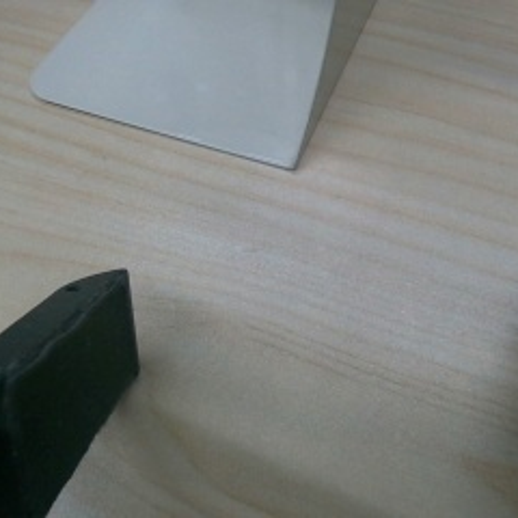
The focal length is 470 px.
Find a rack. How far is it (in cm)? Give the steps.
Location: (197, 72)
Opposite edges: (33, 84), (335, 84)
Size in the image = 335 - 33 = 302 px
True size: about 8.9 cm
Depth = focal length * true size / size in the image = 470 * 8.9 / 302 = 13.9 cm
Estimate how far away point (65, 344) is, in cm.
6.1
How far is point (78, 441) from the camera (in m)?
0.065
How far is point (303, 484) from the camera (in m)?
0.086
